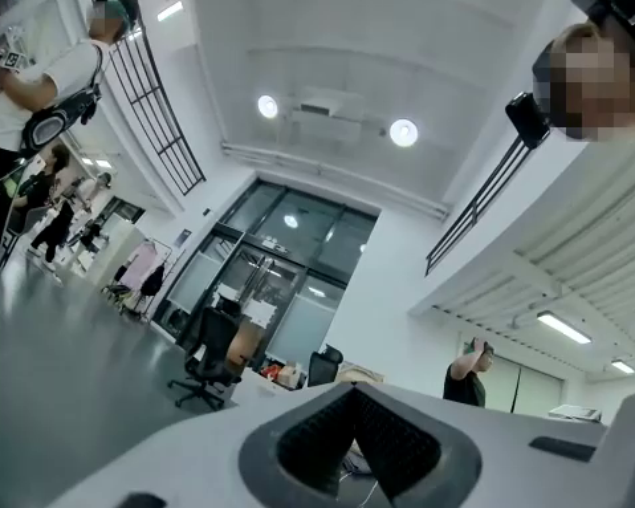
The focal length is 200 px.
Prompt: camera to the spot at (192, 413) distance pls
Give it in feet. Round it. Leave out the unit.
Response: 5

Prompt: Estimate the distance that separates the spot at (212, 196) and the spot at (263, 220). Give it in feet. Round it. Leave out the unit.
Response: 5

Prompt: I'd like the distance from the camera to the spot at (263, 220). Give it in feet. Round it. Leave out the unit.
Response: 15

Prompt: Between the spot at (333, 313) and the spot at (526, 336), what's the distance, in feet? Round it. Leave out the unit.
Response: 12

Prompt: Tell me the distance between the camera and the spot at (212, 196). Give it in feet. Round it. Leave out the unit.
Response: 15

Prompt: If I'm looking through this camera, how far away is the spot at (207, 170), in feet? Round it. Leave out the unit.
Response: 16

Prompt: What's the distance from my viewpoint to the spot at (333, 313), in feet? Round it. Leave out the unit.
Response: 12

Prompt: Need depth of the spot at (526, 336) from the camera. Give it in feet. Round it. Leave out the unit.
Response: 7

